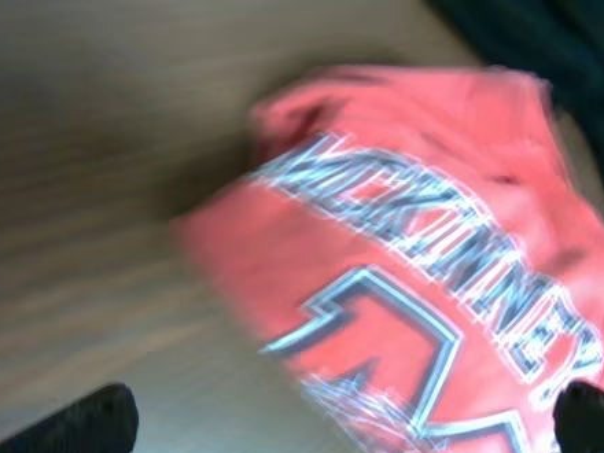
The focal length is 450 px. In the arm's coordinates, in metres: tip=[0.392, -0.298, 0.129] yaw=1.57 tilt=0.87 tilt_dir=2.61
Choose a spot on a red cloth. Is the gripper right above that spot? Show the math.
Red cloth: at (409, 254)
Where the gripper would land: (197, 383)
Error right in the image ≈ 0.067 m
Error up in the image ≈ 0.055 m
Image right, in the arm's axes = (cos(yaw), sin(yaw)) = (cos(1.57), sin(1.57)) = (0.001, 1.000)
Image up, in the arm's axes = (-sin(yaw), cos(yaw)) = (-1.000, 0.001)
Move = error right × image right + error up × image up = 0.067 × (0.001, 1.000) + 0.055 × (-1.000, 0.001) = (-0.055, 0.067) m
Goal = tip + move = (0.392, -0.298) + (-0.055, 0.067) = (0.337, -0.231) m
Length of the move = √((-0.055)² + 0.067²) = 0.087 m
Lined up (within 0.02 m)? 0.087 ≥ 0.02, so no
